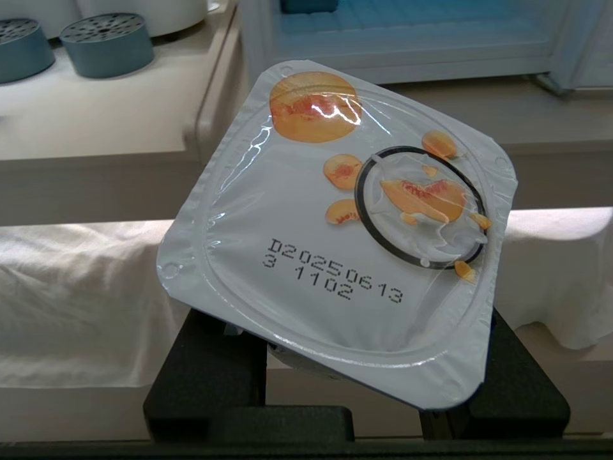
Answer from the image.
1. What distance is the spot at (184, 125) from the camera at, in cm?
About 42.2 centimetres
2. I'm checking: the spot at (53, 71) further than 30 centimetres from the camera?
Yes
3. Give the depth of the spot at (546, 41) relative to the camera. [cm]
About 48.3 centimetres
